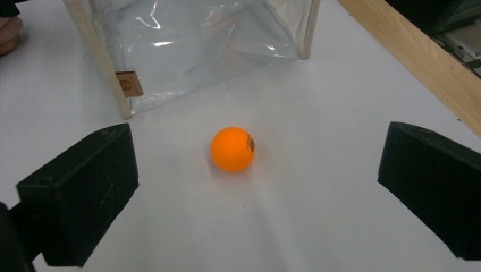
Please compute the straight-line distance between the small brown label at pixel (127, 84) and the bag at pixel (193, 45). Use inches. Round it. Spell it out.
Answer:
Five inches.
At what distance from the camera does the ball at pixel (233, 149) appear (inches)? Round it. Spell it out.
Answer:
Eight inches.
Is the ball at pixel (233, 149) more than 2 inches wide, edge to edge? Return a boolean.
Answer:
False
